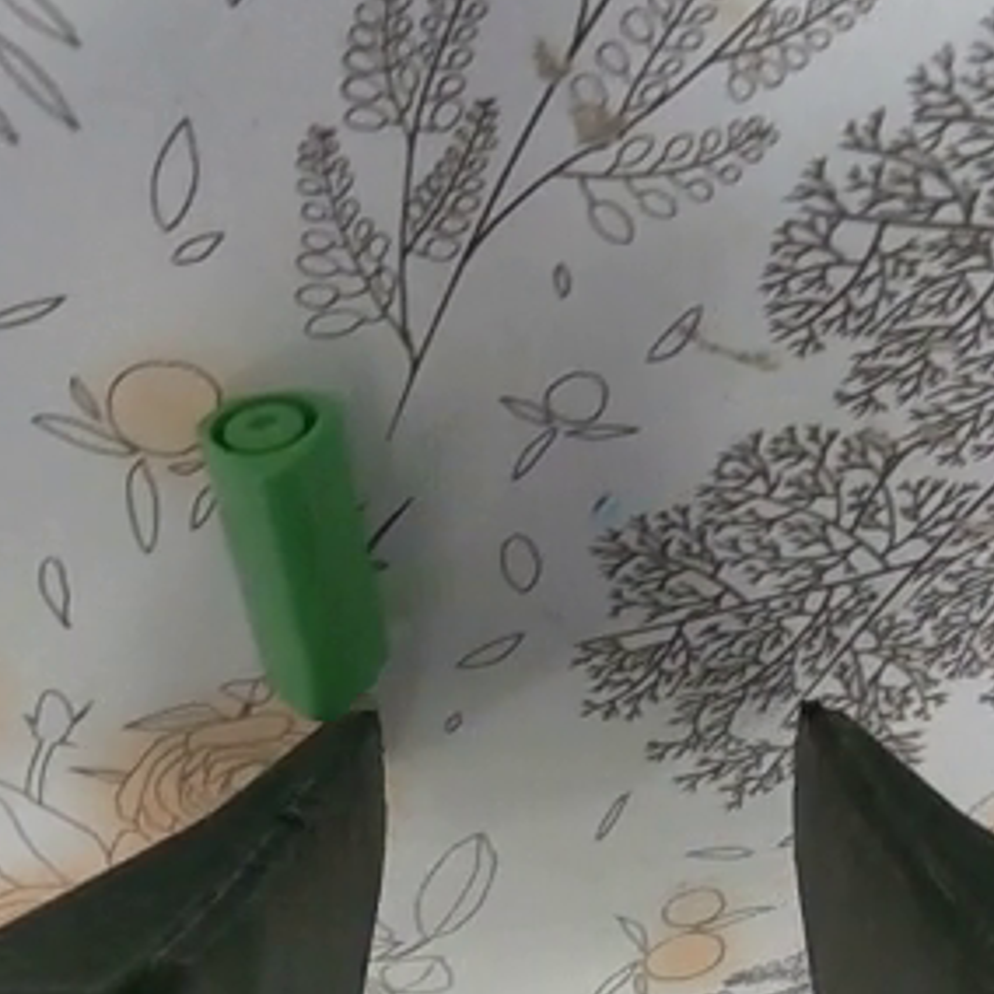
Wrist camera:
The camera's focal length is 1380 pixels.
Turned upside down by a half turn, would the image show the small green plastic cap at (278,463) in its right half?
yes
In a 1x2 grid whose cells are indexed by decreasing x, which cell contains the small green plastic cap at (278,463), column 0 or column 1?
column 1
